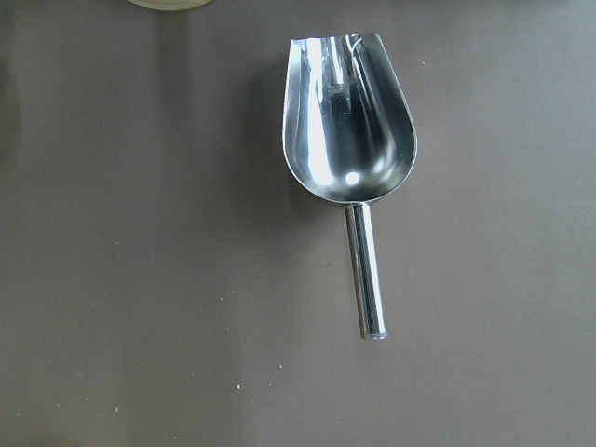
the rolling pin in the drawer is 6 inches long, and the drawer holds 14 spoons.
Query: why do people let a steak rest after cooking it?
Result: resting helps the meat hold on to its juices when it's cut.
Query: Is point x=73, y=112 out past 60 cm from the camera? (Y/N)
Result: N
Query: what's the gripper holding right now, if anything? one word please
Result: nothing
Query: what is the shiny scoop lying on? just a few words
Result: a plain grey-brown surface
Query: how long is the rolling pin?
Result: the rolling pin is 6 inches long.
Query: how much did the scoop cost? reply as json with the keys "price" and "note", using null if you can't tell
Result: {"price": null, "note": "can't tell the price from the photo"}
